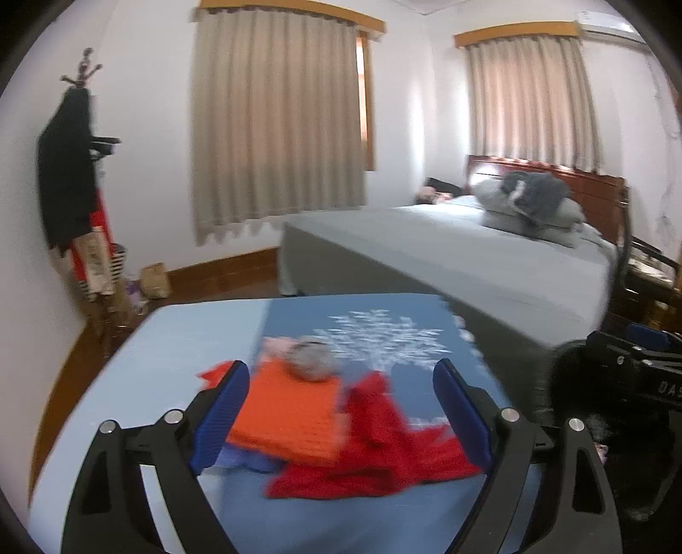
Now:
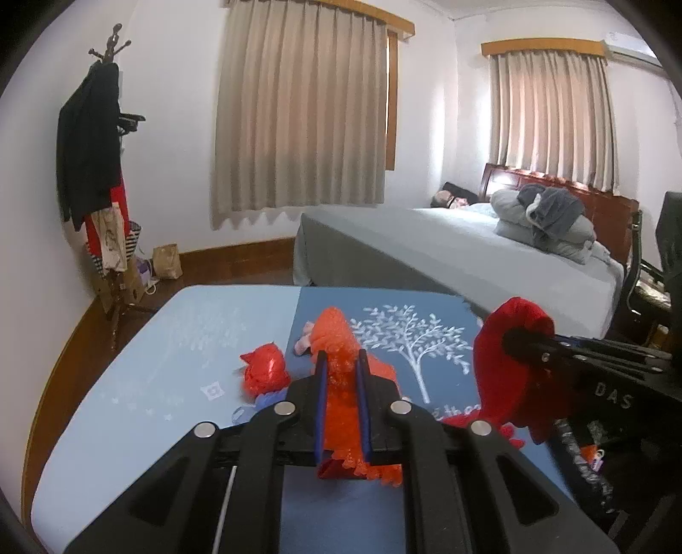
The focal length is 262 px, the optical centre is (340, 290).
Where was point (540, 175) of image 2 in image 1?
[523, 162]
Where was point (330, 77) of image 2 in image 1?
[303, 83]
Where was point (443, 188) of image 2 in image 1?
[426, 184]
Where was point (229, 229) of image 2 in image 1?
[213, 244]
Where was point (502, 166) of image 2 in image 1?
[484, 157]
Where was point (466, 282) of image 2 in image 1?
[449, 278]
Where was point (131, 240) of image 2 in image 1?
[116, 262]
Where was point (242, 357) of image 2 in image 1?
[200, 375]
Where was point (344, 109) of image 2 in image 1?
[319, 113]
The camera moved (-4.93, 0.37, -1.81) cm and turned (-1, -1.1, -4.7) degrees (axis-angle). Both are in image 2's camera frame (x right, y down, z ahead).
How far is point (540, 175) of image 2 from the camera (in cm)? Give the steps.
Same point in image 1: (523, 162)
Lens distortion: too large to triangulate
Estimated depth ~ 176.9 cm
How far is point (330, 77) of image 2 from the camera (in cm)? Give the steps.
Same point in image 1: (303, 83)
Lens distortion: too large to triangulate
Estimated depth ~ 165.4 cm
